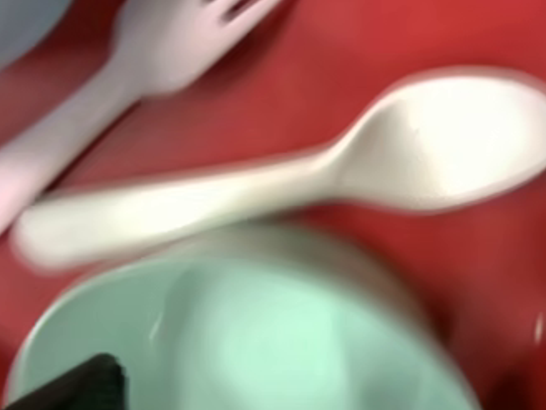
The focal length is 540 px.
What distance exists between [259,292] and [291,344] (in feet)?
0.066

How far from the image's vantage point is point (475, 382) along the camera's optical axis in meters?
0.163

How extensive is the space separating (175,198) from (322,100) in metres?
0.051

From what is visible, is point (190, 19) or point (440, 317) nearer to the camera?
point (190, 19)

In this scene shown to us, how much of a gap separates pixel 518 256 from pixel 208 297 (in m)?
0.095

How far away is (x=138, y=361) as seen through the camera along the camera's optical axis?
183mm

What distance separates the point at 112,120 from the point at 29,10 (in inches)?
1.66

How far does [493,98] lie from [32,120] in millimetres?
134

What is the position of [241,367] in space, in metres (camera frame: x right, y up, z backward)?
(-0.010, -0.053, -0.182)

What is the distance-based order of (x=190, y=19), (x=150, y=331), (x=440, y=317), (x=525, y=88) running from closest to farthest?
(x=525, y=88), (x=190, y=19), (x=440, y=317), (x=150, y=331)

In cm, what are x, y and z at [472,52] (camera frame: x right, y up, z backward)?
(5.0, 3.8, -12.8)

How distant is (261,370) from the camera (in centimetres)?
18.0

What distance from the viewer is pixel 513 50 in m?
0.125

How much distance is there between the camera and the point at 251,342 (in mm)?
177

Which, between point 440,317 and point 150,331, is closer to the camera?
point 440,317

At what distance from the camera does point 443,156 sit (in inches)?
5.06

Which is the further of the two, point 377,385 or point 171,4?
point 377,385

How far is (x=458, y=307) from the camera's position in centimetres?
15.5

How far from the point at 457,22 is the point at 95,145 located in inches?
4.32

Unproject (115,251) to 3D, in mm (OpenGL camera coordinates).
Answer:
(-48, -14, -175)

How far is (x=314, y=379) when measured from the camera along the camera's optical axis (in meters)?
0.175

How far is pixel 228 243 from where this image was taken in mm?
137

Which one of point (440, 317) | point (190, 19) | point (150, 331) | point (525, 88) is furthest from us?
point (150, 331)
